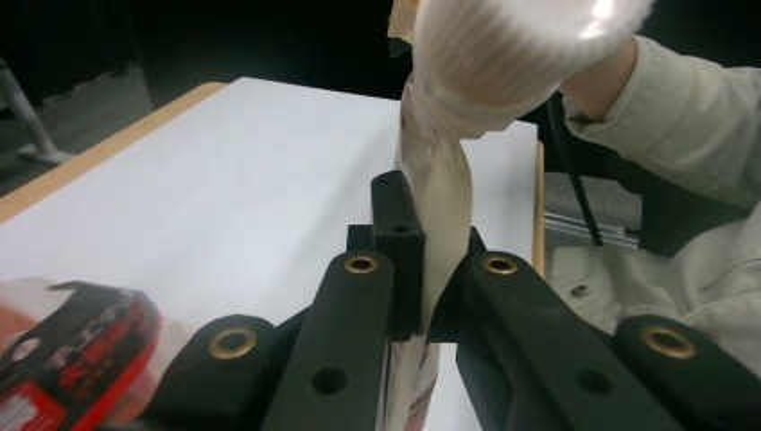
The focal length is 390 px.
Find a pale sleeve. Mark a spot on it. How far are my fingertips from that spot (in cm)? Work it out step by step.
Where the fingertips would meet: pixel (397, 198), depth ≈ 10.8 cm
Pale sleeve: pixel (681, 126), depth ≈ 35.4 cm
Forward = object depth - fingertip depth = 35.4 - 10.8 = 24.6 cm
Right of the fingertips ≈ 27.1 cm
Down from the fingertips ≈ -7.7 cm
Total distance = sqrt(forward^2 + right^2 + down^2) = sqrt(24.6^2 + 27.1^2 + (-7.7)^2) = 37.4 cm
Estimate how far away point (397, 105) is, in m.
0.625
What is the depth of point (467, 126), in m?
0.087
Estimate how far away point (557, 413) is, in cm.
4.8
